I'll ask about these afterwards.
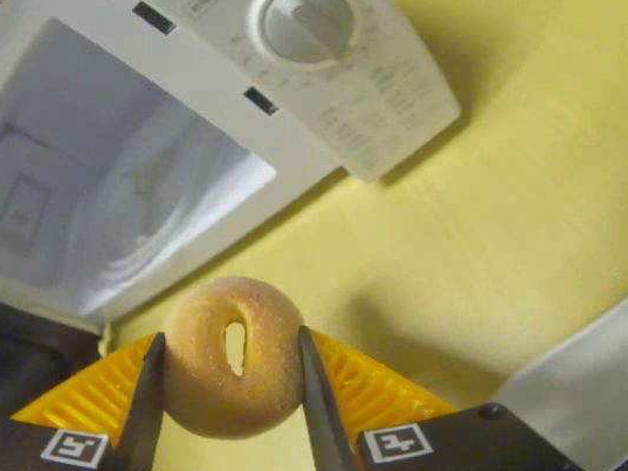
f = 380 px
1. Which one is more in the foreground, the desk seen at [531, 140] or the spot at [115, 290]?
the desk seen at [531, 140]
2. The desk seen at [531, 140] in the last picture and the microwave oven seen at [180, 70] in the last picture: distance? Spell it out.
twenty-one centimetres
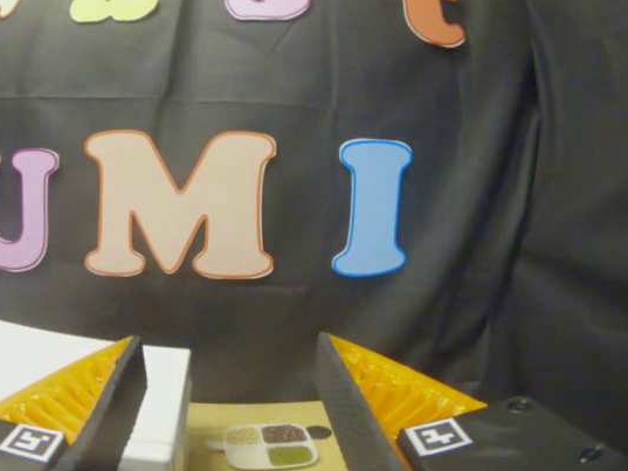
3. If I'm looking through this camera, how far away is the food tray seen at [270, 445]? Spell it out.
fifty-nine centimetres
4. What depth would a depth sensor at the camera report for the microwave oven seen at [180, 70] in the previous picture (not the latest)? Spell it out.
seventeen centimetres
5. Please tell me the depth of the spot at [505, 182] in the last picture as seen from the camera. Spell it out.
eighty-five centimetres
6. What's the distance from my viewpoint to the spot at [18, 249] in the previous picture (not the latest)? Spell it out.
twenty-seven centimetres
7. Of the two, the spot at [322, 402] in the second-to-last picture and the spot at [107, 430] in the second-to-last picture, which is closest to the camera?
the spot at [107, 430] in the second-to-last picture
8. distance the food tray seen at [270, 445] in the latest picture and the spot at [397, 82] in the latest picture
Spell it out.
eighty-seven centimetres
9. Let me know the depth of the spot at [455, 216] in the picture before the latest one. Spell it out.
twenty-one centimetres
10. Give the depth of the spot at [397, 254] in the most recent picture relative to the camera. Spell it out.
eighty centimetres
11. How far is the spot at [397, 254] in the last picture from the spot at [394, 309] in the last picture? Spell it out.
fourteen centimetres
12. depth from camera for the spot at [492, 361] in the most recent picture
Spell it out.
eighty-six centimetres
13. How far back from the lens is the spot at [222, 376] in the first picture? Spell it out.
twelve centimetres
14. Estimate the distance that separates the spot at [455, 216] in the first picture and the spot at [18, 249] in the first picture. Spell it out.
thirty-six centimetres
